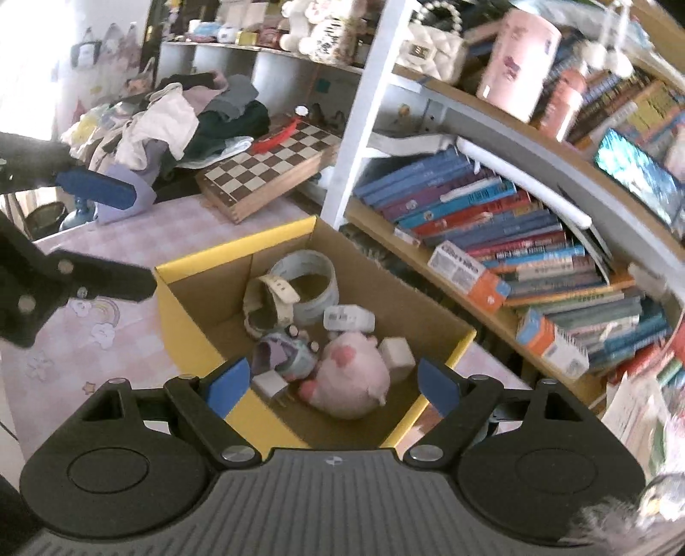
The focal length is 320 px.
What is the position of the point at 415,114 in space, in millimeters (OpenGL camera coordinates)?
(191, 389, -638)

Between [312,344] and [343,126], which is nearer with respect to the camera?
[312,344]

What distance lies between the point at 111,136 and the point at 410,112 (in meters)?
0.705

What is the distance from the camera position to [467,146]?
0.359 meters

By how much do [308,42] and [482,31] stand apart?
0.292 m

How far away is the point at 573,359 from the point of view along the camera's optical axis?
402 mm

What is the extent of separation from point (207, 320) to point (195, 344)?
120mm

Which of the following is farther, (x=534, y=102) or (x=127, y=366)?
(x=534, y=102)

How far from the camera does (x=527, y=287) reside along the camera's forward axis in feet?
1.570

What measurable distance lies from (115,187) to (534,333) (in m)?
0.550

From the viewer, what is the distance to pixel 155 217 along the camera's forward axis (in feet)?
1.623

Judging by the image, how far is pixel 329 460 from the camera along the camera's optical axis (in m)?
0.052

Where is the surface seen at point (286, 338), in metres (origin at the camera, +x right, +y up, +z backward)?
(-0.044, -0.052, -0.307)

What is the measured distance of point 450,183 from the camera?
515mm

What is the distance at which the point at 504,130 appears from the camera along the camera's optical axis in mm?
443

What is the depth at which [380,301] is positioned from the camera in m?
0.369

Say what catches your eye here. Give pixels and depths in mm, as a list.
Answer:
- strap (281, 291): 324 mm
- tape roll (313, 278): 426 mm
- plush toy (351, 381): 287 mm
- white plug (270, 385): 301 mm
- charger (349, 319): 345 mm
- shoe (283, 355): 299 mm

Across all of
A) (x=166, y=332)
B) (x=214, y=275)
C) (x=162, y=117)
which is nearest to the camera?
(x=166, y=332)
